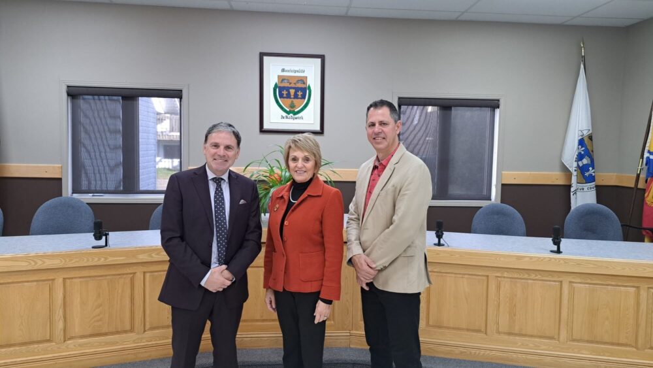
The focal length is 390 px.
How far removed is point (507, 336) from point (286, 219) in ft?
5.63

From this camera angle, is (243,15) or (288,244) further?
(243,15)

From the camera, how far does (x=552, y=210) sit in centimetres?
493

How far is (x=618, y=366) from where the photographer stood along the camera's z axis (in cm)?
235

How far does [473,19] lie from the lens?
4.68m

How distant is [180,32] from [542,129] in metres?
4.47

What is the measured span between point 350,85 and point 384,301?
3305 millimetres

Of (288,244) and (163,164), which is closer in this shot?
(288,244)

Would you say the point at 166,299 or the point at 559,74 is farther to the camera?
the point at 559,74

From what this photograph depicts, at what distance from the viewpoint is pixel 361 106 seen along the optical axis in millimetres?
4699

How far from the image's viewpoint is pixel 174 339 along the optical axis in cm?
178

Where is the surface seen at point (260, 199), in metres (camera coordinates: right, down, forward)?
(-0.43, 0.10, 2.61)

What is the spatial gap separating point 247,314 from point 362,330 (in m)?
0.79

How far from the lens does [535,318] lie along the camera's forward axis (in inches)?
95.9

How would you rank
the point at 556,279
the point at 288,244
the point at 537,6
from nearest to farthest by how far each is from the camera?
the point at 288,244 → the point at 556,279 → the point at 537,6

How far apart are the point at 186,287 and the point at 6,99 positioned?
413cm

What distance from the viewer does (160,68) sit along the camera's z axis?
14.7 ft

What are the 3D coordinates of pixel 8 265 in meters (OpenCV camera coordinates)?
(-1.73, 0.44, 2.14)

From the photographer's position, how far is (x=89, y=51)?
4.38m

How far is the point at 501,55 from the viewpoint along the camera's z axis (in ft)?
15.6

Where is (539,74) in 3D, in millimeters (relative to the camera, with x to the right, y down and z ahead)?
(2590, -1337, 4801)

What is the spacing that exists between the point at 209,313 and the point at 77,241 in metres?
1.31

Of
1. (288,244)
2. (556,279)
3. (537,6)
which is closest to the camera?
(288,244)
